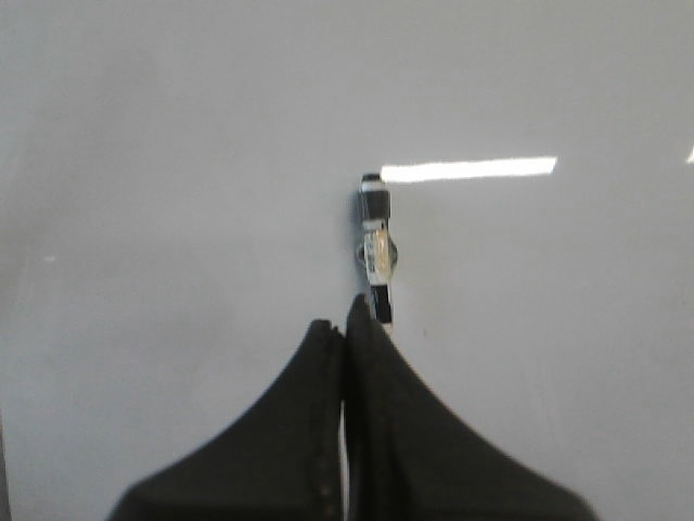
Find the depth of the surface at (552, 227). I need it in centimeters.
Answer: 39 centimeters
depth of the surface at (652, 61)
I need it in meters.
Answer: 0.39 meters
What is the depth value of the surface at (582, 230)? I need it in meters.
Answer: 0.40 meters
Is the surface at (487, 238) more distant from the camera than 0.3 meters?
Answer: yes
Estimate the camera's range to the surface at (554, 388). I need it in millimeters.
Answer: 403 millimeters
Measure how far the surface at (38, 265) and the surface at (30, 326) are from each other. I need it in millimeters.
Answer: 46 millimeters
